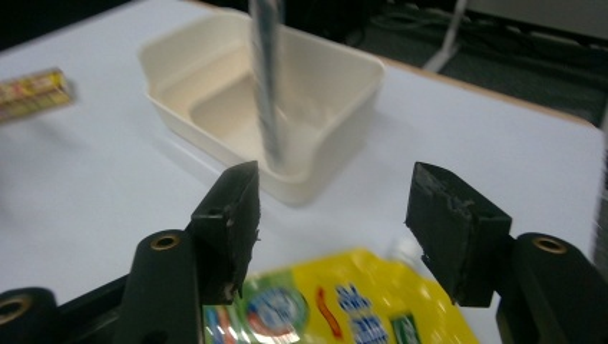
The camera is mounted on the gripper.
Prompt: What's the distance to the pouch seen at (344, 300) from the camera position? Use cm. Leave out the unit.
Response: 22.2

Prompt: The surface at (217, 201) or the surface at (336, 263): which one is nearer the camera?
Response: surface at (217, 201)

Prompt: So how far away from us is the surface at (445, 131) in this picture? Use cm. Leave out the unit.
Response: 35.8

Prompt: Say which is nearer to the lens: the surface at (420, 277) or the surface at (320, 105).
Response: surface at (420, 277)

